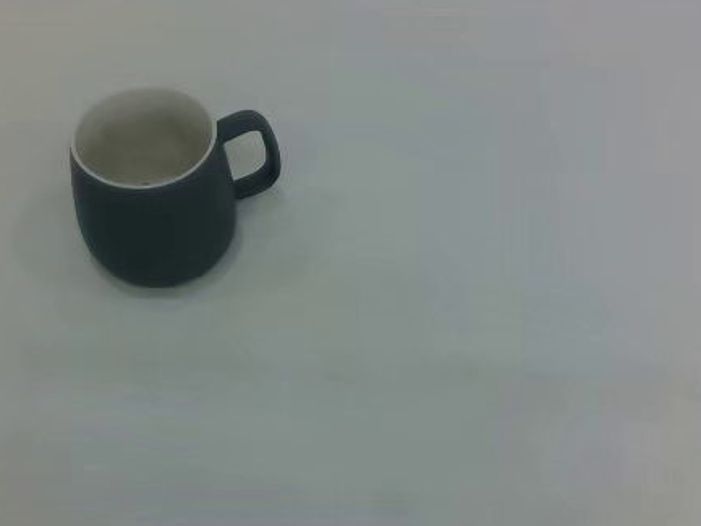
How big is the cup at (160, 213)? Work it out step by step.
True size: about 11.0 cm
Edges: (142, 286), (191, 98)
Apparent size = sqrt((191 - 142)^2 + (286 - 98)^2) = 194 px
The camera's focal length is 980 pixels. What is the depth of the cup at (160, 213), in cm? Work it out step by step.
Depth = focal length * true size / apparent size = 980 * 11.0 / 194 = 55.6 cm
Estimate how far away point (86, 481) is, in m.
0.517
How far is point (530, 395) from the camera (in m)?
0.535
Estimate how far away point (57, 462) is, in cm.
52.4
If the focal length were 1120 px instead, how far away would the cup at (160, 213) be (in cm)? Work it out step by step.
Depth = focal length * true size / apparent size = 1120 * 11.0 / 194 = 63.5 cm
